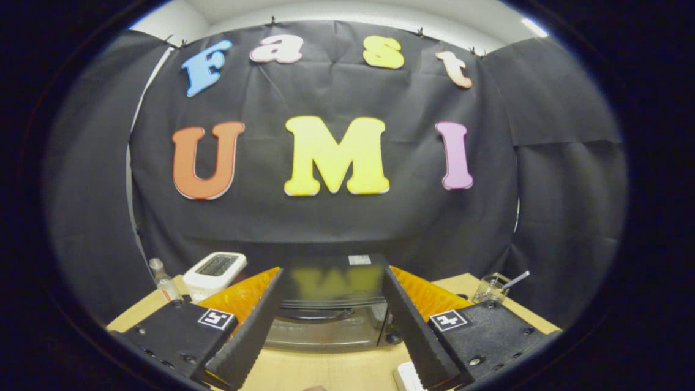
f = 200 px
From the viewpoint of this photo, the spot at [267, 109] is 60.7 centimeters away.
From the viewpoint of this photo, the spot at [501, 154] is 73.7 centimeters away.
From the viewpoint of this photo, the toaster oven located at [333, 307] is 25.7 centimeters away.
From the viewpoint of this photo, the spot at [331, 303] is 26.8 centimeters away.
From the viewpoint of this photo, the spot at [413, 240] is 68.5 centimeters away.
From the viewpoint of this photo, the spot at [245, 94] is 58.4 centimeters away.
